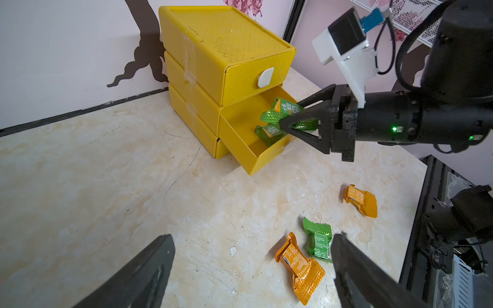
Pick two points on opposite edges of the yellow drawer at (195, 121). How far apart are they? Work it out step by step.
Real size ≈ 20.8 cm
Opposite edges: (169, 90), (223, 156)
Size in the image = √((223 − 169)² + (156 − 90)²) = 85 px
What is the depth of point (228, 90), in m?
0.278
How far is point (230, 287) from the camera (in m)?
0.279
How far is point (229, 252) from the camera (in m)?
0.307
